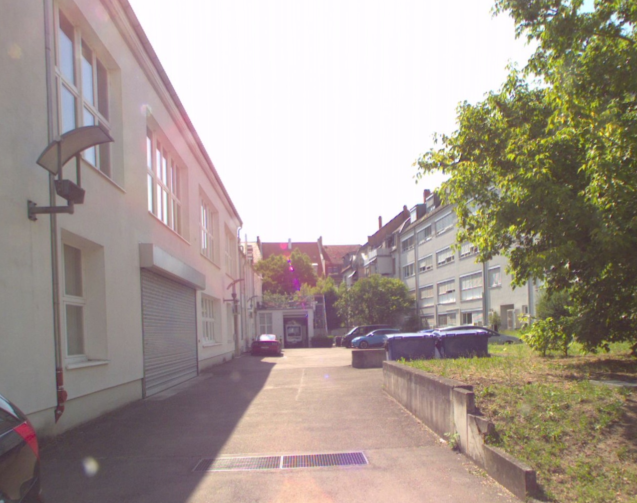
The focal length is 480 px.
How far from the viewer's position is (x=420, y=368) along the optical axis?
881cm

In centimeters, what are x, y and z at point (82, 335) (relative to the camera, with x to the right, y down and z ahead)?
(-469, 163, 936)

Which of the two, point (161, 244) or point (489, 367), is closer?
point (489, 367)

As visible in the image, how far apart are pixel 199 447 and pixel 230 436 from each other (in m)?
0.72

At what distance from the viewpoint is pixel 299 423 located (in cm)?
781

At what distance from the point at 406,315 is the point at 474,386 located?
5020 cm

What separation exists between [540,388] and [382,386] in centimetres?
566

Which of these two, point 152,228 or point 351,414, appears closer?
point 351,414

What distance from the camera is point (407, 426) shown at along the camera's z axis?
7.38m

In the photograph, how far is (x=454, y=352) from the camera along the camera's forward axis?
11670mm

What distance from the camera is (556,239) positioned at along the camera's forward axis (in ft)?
22.4

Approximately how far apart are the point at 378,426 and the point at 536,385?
2491 millimetres

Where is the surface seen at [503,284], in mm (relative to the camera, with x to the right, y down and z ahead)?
(13777, 2516, 36428)

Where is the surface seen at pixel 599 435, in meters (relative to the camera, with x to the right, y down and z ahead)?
(2.72, 1.76, 4.50)

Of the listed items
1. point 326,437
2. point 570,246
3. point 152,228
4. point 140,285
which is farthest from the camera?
point 152,228

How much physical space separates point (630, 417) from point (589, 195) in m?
2.65

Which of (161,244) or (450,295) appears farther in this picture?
(450,295)

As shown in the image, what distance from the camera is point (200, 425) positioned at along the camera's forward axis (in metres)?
8.02

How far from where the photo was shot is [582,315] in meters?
7.15

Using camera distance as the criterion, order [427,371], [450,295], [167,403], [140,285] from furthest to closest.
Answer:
1. [450,295]
2. [140,285]
3. [167,403]
4. [427,371]

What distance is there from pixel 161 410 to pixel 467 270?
3666cm

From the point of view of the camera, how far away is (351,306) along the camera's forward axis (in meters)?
54.1

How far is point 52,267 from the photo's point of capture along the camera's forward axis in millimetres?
7433
